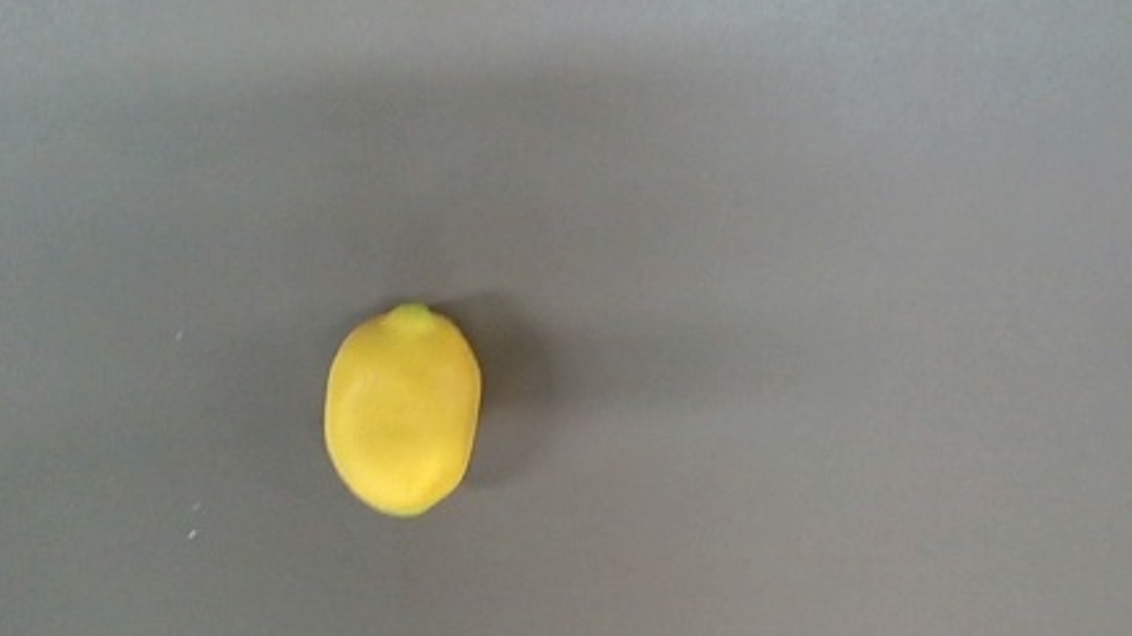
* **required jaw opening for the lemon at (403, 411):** 6 cm
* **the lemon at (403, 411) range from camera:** 40 cm
